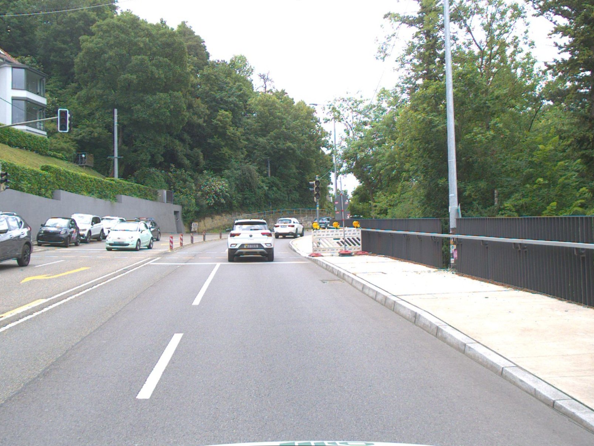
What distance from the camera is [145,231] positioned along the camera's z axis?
31308mm

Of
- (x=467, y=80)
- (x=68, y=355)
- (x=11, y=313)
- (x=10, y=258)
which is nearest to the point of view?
(x=68, y=355)

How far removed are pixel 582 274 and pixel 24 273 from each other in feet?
48.6

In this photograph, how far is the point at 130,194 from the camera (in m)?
53.6

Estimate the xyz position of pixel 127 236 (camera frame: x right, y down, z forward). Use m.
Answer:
(-8.59, 0.63, 30.30)

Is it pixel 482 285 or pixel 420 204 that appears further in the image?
pixel 420 204

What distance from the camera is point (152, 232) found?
32.8 metres

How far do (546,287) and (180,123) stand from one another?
5516cm

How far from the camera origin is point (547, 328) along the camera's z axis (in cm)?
757

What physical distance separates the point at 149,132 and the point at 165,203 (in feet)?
23.6

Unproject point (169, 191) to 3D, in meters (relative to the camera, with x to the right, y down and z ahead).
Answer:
(-13.10, -3.08, 61.59)

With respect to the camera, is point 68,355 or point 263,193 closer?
point 68,355

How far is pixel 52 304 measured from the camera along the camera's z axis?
445 inches

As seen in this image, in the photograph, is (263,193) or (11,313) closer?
(11,313)

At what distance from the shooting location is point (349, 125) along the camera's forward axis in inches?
1785

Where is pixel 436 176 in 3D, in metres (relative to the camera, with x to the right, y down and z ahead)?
(5.45, -1.72, 23.35)

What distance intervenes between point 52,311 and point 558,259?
28.6 feet

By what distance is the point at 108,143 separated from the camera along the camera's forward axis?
65.8 metres

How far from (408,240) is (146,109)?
4436 centimetres

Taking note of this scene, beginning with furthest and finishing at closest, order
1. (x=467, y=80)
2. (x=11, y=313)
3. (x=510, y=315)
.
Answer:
(x=467, y=80), (x=11, y=313), (x=510, y=315)

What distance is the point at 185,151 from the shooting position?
6667 cm

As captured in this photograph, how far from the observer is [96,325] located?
9.00m

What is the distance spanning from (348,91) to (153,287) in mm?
33269
